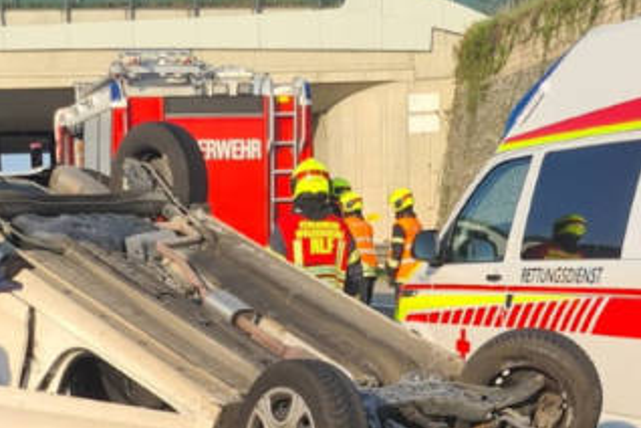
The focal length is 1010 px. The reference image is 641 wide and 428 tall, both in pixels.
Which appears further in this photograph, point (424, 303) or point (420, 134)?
point (420, 134)

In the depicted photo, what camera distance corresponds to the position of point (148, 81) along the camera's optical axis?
11.4 metres

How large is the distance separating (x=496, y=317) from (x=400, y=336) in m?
1.44

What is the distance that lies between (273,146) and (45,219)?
589 centimetres

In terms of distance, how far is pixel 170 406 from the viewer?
4.07 metres

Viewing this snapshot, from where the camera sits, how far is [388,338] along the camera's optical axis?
518 centimetres

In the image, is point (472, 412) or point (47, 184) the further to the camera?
point (47, 184)

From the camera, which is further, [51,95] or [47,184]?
[51,95]

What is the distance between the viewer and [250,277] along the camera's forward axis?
559cm

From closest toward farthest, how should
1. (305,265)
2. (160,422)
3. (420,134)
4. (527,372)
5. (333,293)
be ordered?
(160,422) < (527,372) < (333,293) < (305,265) < (420,134)

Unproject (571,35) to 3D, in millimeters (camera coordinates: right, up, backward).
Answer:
(5394, 3829, -23181)

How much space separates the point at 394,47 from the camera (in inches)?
1214

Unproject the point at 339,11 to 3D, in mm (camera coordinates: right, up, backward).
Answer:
(521, 6097, -31593)

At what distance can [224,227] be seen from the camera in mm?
6074

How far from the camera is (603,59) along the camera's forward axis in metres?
6.19

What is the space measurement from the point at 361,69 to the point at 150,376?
2732 centimetres

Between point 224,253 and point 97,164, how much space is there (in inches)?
248

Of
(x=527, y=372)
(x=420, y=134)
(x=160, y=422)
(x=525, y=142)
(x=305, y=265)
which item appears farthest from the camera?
(x=420, y=134)

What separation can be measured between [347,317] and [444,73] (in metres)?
25.8

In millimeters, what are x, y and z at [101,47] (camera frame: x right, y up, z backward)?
(-6567, 4981, -30373)

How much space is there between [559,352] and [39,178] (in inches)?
172

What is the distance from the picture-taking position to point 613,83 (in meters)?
6.06

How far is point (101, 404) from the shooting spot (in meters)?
3.73
